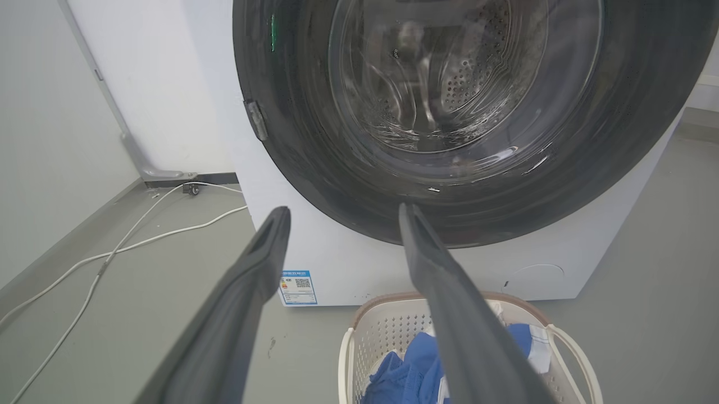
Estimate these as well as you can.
Operator: Say whether the washer located at [337, 263] sits closer to the lens than the door located at [314, 168] does. Reply YES or NO.
Robot: NO.
Operator: Given the point at [547, 121] and the point at [110, 344], return the one closer to the camera. Answer in a sentence.
Robot: Of the two, the point at [547, 121] and the point at [110, 344], the one nearest the camera is the point at [547, 121].
Operator: I need the actual distance from the washer located at [337, 263] to the door located at [314, 168], not the on-screen one. Answer in a sentence.
Robot: A straight line from the washer located at [337, 263] to the door located at [314, 168] would be 21.6 centimetres long.
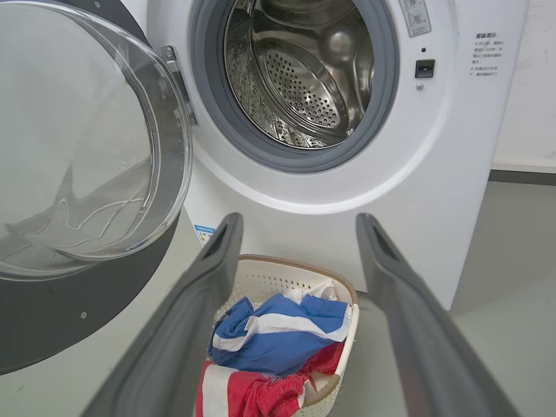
Operator: Say whether the point at [545, 240] sits closer to the lens than the point at [308, 391] does. Reply YES or NO.
Robot: NO.
Operator: Given the point at [454, 57] and the point at [408, 196], return the one closer to the camera. Answer in a sentence.
Robot: Of the two, the point at [454, 57] and the point at [408, 196], the one nearest the camera is the point at [454, 57].
Operator: I need the actual distance from the point at [201, 355] to the point at [454, 57], not the on-screen one. Answer in a sentence.
Robot: A straight line from the point at [201, 355] to the point at [454, 57] would be 40.6 centimetres long.
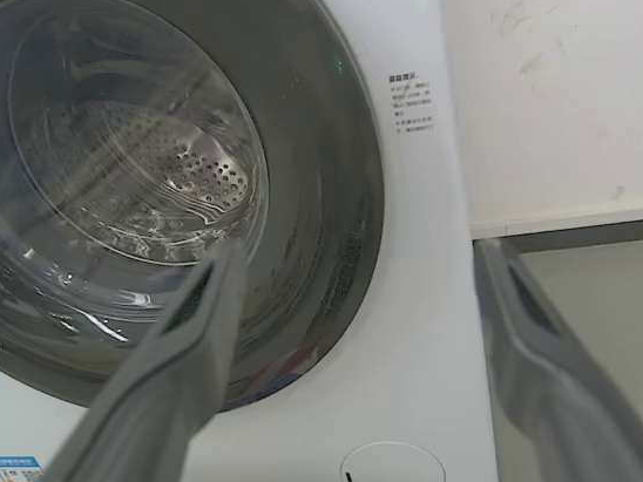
Operator: Say whether the point at [502, 82] sits closer to the lens than the white washing machine located at [424, 301] does. Reply YES or NO.
Robot: NO.
Operator: Given the white wall located at [635, 7] and the point at [262, 61], return the one closer to the camera. Answer in a sentence.
Robot: Of the two, the white wall located at [635, 7] and the point at [262, 61], the one nearest the camera is the point at [262, 61].
Operator: I need the actual distance from the point at [502, 82] to the white wall located at [635, 7], not the on-screen one. Answer in a sentence.
Robot: A straight line from the point at [502, 82] to the white wall located at [635, 7] would be 23.8 centimetres long.
